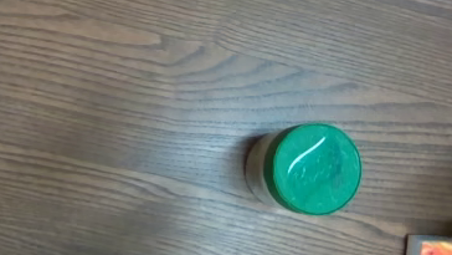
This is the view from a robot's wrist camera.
Give me the range from the camera to the jar.
(A) 9.0 centimetres
(B) 15.9 centimetres
(C) 28.0 centimetres
(D) 49.3 centimetres
(C) 28.0 centimetres
For a two-finger grasp, how wide is the jar?
(A) 6.1 centimetres
(B) 1.3 centimetres
(C) 2.8 centimetres
(A) 6.1 centimetres
Length of the jar?
(A) 9.1 centimetres
(B) 6.0 centimetres
(A) 9.1 centimetres
